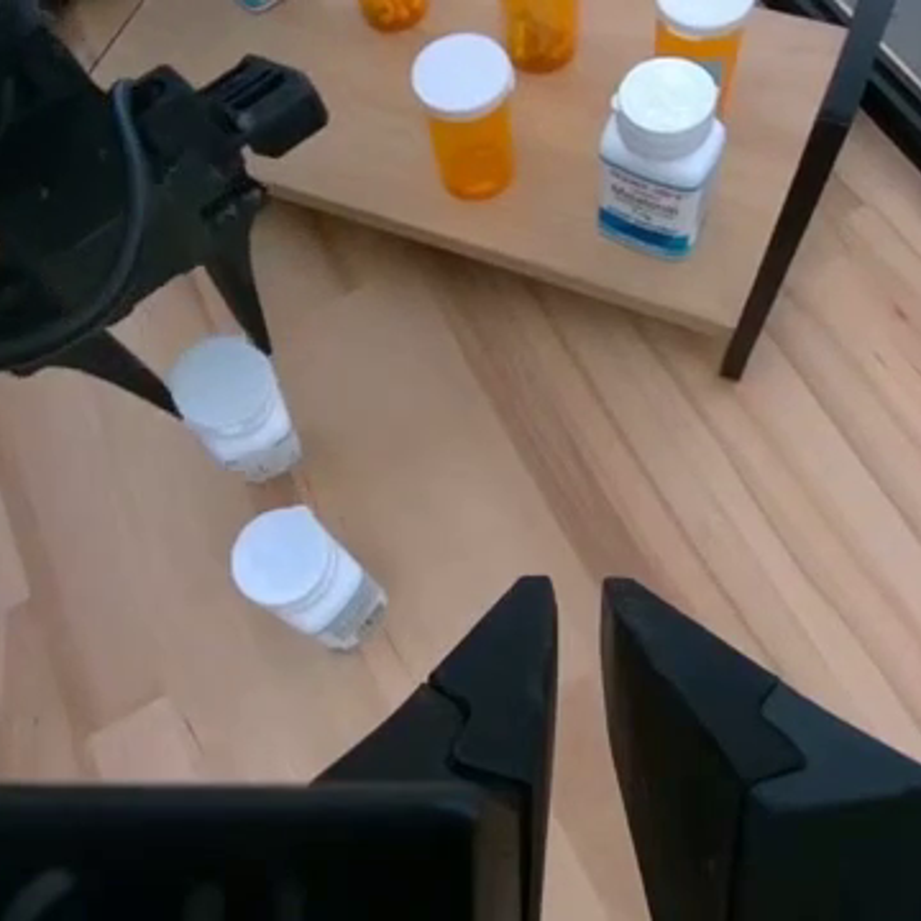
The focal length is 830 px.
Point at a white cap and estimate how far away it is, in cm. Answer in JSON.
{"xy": [464, 78], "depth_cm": 36.7}
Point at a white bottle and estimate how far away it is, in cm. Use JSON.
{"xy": [661, 136], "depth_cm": 33.0}
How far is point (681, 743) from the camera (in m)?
0.075
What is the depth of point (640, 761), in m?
0.088
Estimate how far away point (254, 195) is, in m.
0.300
